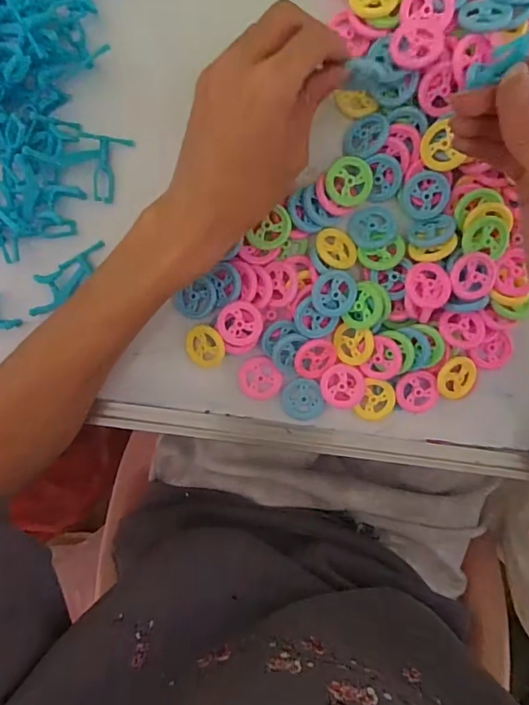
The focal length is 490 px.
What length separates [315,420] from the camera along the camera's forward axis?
0.342m

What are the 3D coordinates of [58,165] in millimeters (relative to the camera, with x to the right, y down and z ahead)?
(-133, -120, 314)

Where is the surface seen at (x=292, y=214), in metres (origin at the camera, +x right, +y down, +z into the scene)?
(0.018, -0.088, 0.312)

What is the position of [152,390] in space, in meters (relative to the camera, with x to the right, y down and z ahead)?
(-0.090, 0.031, 0.394)

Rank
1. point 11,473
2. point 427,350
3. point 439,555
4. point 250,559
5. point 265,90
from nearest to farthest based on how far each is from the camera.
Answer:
point 265,90
point 11,473
point 427,350
point 250,559
point 439,555

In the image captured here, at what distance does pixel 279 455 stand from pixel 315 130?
0.275 meters

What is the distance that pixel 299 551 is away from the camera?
42.7cm

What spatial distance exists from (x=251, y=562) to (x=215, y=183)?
1.011 feet

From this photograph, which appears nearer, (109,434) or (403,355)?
(403,355)

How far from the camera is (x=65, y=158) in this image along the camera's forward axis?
31.4cm

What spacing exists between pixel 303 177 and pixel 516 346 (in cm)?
18.9

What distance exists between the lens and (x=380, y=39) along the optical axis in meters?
0.300

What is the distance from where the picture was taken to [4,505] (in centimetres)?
28.9

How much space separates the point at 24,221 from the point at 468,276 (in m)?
0.287

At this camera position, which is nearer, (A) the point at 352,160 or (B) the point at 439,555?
(A) the point at 352,160

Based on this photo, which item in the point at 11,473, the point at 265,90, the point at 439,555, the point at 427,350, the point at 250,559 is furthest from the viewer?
the point at 439,555

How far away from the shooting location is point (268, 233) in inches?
12.37

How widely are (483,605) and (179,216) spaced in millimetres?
470

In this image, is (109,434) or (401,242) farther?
(109,434)

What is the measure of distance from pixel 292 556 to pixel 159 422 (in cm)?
16.3

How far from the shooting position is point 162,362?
397 millimetres

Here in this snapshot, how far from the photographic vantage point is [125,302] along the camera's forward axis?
0.937 feet

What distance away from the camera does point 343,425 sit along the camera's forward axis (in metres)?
0.341
